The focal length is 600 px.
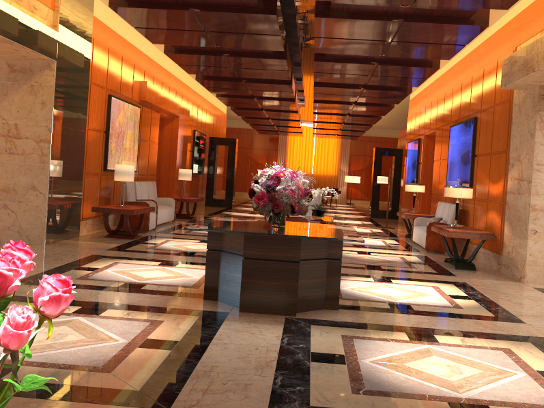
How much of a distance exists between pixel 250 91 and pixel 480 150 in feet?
20.4

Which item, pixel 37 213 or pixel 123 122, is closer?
pixel 37 213

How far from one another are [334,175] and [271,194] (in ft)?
89.3

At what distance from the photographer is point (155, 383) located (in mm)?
3579

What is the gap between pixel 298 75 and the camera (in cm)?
1714

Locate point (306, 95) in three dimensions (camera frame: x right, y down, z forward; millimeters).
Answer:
(1236, -3840, 21325)

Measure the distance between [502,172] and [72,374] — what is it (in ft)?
25.2

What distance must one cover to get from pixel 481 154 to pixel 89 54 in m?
7.05

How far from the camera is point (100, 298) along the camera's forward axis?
18.7 feet

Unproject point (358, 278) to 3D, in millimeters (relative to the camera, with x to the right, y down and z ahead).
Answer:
(1118, 961, 7886)

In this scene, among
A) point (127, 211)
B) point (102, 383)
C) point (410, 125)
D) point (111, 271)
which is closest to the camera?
point (102, 383)

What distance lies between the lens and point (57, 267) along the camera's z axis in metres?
7.20

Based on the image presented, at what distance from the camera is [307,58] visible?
14597 millimetres

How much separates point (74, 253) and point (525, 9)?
743cm

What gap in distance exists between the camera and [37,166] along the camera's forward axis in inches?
355

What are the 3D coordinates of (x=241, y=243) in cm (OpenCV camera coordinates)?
(-28, 37, 566)

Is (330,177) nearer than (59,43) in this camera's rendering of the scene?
No

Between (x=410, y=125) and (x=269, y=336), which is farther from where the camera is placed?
(x=410, y=125)

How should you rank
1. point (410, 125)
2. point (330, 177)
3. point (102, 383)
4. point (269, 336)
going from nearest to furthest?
point (102, 383) < point (269, 336) < point (410, 125) < point (330, 177)

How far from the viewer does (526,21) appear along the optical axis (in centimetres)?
877

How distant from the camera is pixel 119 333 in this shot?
4577mm

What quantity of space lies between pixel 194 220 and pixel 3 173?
265 inches

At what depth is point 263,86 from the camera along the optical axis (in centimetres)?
1385
